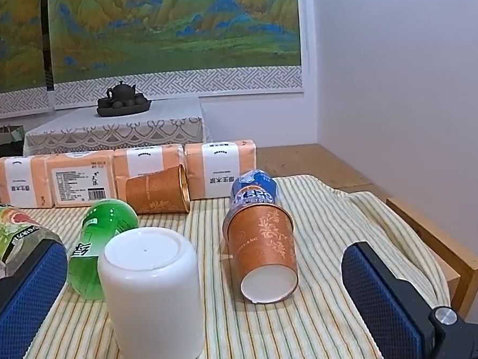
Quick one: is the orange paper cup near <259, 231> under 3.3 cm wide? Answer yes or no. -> No.
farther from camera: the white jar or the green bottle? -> The green bottle.
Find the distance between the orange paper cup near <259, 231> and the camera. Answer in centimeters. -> 30.9 cm.
